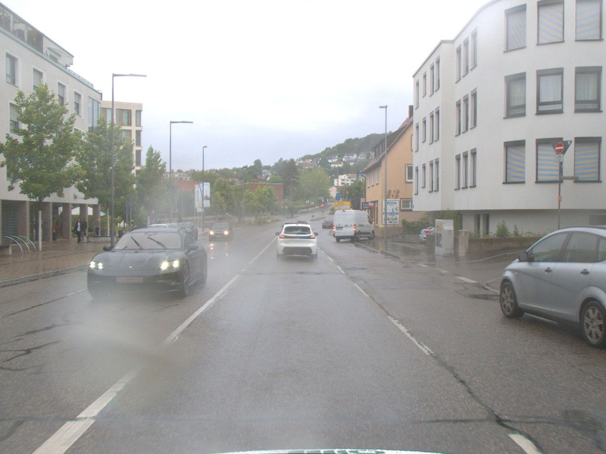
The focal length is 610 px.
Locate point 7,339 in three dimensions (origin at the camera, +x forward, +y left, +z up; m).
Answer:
(8.30, 4.00, -1.45)

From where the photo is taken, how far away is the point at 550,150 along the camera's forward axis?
85.8 feet

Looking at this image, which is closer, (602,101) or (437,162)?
(602,101)

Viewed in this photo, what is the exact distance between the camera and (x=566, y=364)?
6.87 meters

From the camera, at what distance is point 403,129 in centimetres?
5738

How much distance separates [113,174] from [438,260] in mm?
30364

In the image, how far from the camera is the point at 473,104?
30.7 m

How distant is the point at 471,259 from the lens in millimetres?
23674

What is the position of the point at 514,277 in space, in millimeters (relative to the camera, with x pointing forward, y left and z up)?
(10310, -3567, -811)

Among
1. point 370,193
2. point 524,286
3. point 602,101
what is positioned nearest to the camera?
point 524,286

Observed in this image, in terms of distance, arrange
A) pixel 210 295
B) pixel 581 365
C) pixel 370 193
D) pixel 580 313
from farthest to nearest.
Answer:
pixel 370 193
pixel 210 295
pixel 580 313
pixel 581 365

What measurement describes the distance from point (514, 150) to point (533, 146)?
96 cm

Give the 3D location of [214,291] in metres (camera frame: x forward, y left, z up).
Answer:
(13.91, 2.00, -1.40)

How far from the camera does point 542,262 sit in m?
9.63

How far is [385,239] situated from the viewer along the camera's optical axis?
4741 cm

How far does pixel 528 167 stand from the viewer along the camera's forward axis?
86.8 ft

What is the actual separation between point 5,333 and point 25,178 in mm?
29341

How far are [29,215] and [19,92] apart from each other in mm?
8009

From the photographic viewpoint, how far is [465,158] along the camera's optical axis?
3234cm

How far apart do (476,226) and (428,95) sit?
31.9 ft

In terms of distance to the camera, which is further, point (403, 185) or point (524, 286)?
point (403, 185)

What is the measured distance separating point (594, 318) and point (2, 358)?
744 cm

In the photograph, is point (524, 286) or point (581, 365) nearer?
point (581, 365)
